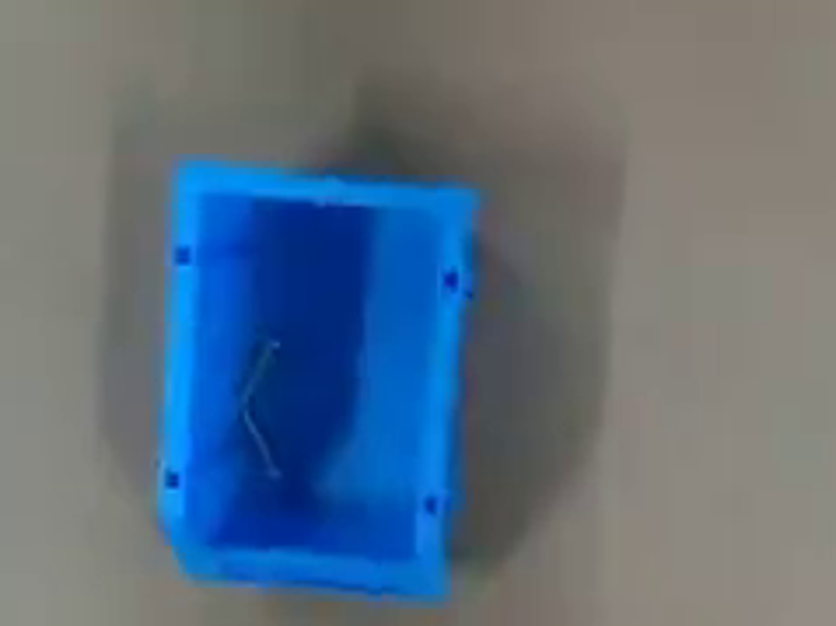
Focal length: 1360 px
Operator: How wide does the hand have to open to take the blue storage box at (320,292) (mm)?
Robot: about 112 mm
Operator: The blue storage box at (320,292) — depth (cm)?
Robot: about 59.6 cm
